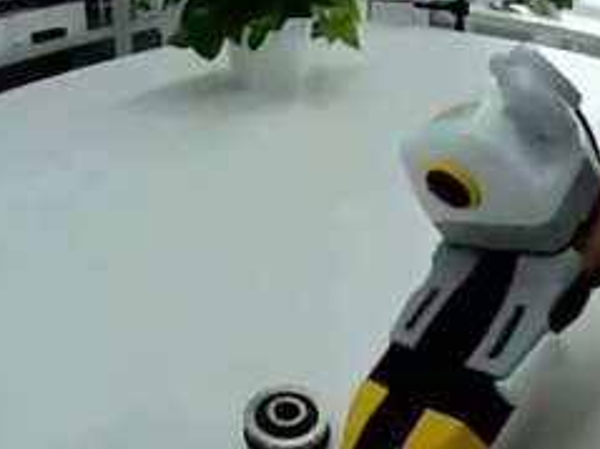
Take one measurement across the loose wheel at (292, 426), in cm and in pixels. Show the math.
Actual size: about 4.3 cm
Edges: (242, 426), (330, 426)
Size in the image = 330 - 242 = 88 px
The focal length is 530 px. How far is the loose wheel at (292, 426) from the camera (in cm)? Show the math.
Distance from the camera = focal length * actual size / size in the image = 530 * 4.3 / 88 = 25.9 cm
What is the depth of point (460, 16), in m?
1.996
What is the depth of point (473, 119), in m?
0.205
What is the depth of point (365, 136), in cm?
67.8
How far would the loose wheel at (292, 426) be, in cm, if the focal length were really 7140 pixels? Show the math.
Distance from the camera = focal length * actual size / size in the image = 7140 * 4.3 / 88 = 348.9 cm
